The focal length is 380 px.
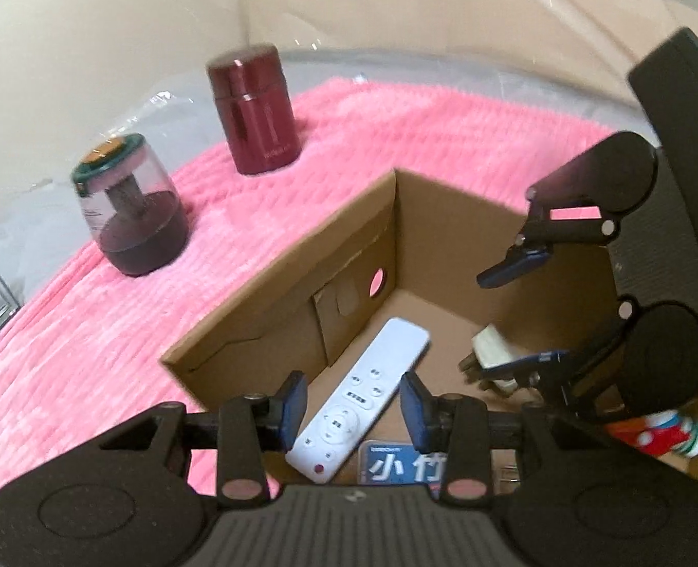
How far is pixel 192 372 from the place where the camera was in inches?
7.34

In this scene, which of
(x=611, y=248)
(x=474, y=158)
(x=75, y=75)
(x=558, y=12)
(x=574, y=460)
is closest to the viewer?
(x=574, y=460)

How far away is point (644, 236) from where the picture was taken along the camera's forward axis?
5.12 inches

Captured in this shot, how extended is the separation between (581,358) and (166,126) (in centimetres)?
95.7

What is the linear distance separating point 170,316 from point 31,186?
89.4 centimetres

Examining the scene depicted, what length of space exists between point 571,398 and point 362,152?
0.467m

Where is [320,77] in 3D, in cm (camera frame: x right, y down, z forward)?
(-7.2, -51.8, 86.8)

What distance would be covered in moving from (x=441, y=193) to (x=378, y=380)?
0.143 m

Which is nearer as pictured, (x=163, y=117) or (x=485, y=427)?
(x=485, y=427)

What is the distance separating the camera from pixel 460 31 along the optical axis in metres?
0.774

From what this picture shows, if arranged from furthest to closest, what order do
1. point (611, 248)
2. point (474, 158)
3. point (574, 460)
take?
point (474, 158)
point (611, 248)
point (574, 460)

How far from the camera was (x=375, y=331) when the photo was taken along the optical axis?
0.328 m

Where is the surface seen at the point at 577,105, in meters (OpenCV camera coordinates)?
(0.473, -0.370, 0.630)

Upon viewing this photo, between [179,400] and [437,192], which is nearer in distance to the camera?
[437,192]

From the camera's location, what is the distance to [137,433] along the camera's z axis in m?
0.078

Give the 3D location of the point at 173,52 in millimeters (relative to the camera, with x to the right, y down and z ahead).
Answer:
(-579, -761, 1002)

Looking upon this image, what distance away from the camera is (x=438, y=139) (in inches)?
21.38

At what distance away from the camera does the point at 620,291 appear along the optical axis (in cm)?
13.9

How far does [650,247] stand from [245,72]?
0.511 m

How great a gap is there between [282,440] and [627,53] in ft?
3.084

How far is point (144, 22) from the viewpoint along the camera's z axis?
863mm

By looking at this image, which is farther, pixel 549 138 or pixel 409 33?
pixel 409 33

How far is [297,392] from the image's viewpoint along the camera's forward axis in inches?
5.10
